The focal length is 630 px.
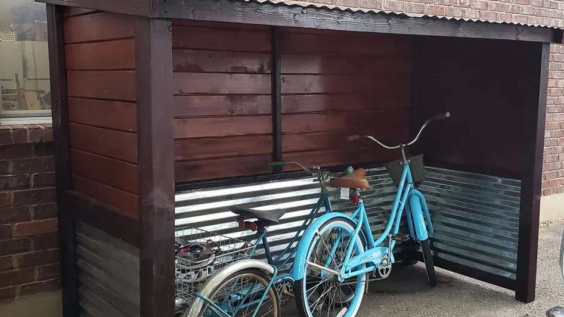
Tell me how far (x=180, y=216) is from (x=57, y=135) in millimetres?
848

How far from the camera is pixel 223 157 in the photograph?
165 inches

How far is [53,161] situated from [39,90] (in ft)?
1.41

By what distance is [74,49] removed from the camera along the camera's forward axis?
3.38 metres

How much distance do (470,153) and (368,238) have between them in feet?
4.21

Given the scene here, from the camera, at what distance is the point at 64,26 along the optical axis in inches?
136

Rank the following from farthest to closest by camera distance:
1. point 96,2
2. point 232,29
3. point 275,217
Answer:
point 232,29, point 275,217, point 96,2

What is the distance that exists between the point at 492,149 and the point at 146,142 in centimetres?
295

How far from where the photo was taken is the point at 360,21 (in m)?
3.35

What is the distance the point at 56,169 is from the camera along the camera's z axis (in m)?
3.62

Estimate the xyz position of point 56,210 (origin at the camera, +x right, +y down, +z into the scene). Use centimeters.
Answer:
(-133, 31, 385)

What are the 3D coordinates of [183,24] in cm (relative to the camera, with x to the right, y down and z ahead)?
(-59, -81, 391)

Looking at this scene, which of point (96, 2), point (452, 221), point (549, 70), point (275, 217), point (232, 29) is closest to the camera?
point (96, 2)

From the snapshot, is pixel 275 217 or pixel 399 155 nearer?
pixel 275 217

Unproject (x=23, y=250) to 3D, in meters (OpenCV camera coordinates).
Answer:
(-1.50, 0.54, 3.78)

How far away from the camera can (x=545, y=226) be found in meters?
6.71

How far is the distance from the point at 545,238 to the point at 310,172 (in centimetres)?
336

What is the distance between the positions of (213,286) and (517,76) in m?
2.74

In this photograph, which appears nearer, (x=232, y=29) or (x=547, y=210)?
(x=232, y=29)

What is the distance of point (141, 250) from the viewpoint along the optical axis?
2.83 meters

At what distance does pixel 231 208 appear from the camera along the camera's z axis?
372 cm

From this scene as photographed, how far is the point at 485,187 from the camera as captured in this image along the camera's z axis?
4763mm

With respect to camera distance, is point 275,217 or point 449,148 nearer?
point 275,217
